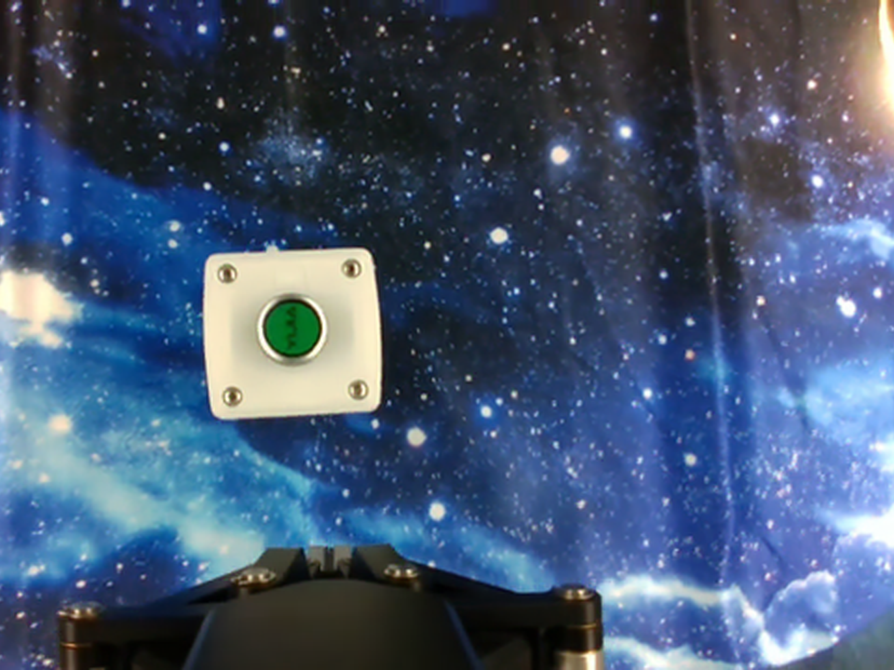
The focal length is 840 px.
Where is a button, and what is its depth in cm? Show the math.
Position in the image: (293, 328)
Edge pixels: (259, 329), (325, 329)
Apparent span = 325 - 259 = 66 px
True span ≈ 2.6 cm
Distance from the camera = focal length · true span / apparent span = 840 · 2.6 / 66 = 33.1 cm
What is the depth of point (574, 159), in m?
0.435
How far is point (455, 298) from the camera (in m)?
0.426
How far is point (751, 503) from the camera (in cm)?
42.3
